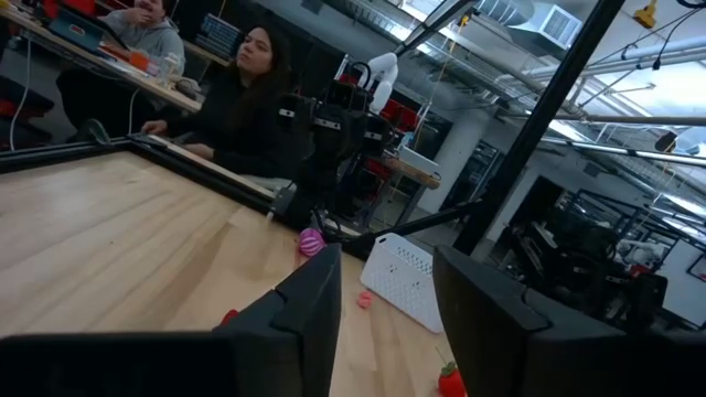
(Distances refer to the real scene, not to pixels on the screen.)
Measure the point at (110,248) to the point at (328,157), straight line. 411 millimetres
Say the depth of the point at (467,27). 4536 millimetres
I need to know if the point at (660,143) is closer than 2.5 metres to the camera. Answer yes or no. No
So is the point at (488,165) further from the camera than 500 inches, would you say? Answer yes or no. No
